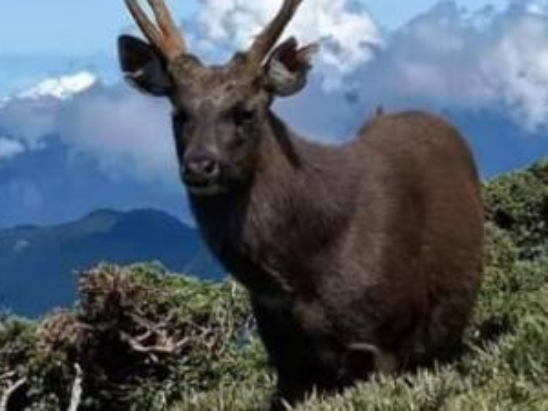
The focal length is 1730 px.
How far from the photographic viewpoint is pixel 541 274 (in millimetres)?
14814

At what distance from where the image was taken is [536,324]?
9740 mm

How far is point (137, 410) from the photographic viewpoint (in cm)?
1604

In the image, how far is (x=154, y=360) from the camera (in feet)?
53.1

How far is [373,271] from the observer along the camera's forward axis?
10.7 meters

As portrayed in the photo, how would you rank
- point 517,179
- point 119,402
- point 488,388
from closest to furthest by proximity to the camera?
point 488,388 → point 119,402 → point 517,179

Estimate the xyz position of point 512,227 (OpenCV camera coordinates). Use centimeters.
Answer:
(331, 30, 2413)

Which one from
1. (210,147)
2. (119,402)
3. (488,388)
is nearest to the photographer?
(488,388)

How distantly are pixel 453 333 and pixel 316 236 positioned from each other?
1.43 meters

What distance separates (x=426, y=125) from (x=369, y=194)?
1.66 m

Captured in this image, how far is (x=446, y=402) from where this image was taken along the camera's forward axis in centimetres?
834

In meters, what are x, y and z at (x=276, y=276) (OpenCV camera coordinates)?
(0.02, 0.44, 10.61)

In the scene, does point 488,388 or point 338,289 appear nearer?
point 488,388

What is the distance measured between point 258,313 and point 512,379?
2.49m

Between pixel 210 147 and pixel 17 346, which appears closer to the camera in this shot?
pixel 210 147

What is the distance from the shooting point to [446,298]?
37.5ft

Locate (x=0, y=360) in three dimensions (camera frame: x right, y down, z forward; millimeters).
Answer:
(-2723, 1547, 17250)

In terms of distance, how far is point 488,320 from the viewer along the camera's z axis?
12.2 metres

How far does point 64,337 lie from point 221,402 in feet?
15.3

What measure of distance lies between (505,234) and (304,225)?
35.3 ft

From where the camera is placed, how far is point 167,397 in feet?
52.9

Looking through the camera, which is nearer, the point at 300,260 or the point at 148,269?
the point at 300,260

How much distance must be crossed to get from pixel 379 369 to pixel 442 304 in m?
1.00
